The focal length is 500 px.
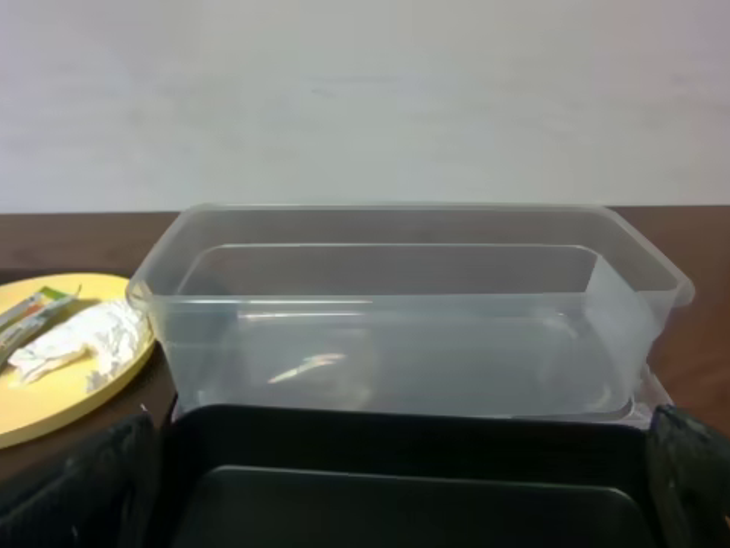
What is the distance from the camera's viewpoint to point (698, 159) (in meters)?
0.591

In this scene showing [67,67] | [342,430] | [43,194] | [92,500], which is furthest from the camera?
[43,194]

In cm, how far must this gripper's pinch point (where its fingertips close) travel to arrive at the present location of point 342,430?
18.5

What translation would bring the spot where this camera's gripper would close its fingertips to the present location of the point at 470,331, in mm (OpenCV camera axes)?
(54, -3, 179)

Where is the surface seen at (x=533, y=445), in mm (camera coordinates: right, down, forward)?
(91, 92, 262)

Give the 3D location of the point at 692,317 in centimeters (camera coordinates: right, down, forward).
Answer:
(28.5, 3.8, 41.0)

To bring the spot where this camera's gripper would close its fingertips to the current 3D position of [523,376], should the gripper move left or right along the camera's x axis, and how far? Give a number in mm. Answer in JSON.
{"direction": "right", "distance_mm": 91}

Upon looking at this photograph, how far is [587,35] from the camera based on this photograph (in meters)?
0.517

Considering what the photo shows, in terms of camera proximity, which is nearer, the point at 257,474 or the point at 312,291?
the point at 257,474

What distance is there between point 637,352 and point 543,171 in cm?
35.9

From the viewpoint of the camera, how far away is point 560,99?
0.551 m

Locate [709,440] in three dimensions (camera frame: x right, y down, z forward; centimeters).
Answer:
(5.4, 2.6, 7.4)

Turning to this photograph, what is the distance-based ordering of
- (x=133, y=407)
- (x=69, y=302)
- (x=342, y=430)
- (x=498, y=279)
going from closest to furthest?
1. (x=342, y=430)
2. (x=133, y=407)
3. (x=498, y=279)
4. (x=69, y=302)

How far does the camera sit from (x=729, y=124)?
0.568 metres

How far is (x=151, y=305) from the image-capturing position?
258 millimetres

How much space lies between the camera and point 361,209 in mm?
366

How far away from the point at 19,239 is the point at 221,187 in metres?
0.219

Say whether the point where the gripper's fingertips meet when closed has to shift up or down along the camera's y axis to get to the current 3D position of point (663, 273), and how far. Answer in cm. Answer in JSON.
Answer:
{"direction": "up", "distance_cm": 3.5}

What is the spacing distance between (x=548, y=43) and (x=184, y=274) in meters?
0.446

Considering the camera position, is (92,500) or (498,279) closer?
(92,500)

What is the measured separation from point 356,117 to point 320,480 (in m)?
0.405

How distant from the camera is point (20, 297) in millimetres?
424

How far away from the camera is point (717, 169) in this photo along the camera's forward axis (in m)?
0.598

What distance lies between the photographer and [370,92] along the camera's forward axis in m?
0.545

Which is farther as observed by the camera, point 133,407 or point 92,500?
point 133,407

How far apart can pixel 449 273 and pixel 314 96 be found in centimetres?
28.0

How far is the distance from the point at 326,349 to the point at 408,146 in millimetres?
361
